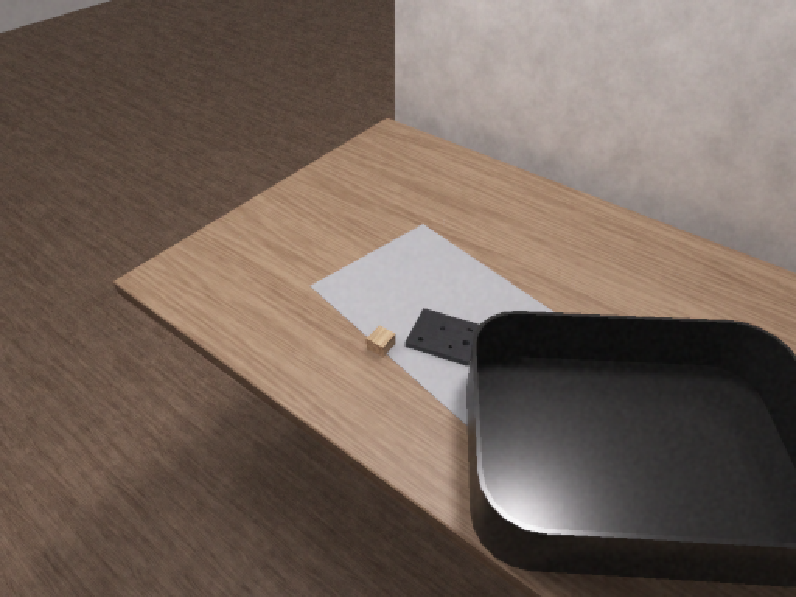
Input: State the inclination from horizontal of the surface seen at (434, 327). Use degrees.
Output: 1 deg
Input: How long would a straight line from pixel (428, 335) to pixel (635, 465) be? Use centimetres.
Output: 31.1 centimetres
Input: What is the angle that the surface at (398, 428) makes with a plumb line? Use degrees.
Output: 90 deg
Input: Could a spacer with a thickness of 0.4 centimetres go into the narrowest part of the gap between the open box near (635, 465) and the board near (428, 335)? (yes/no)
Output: yes
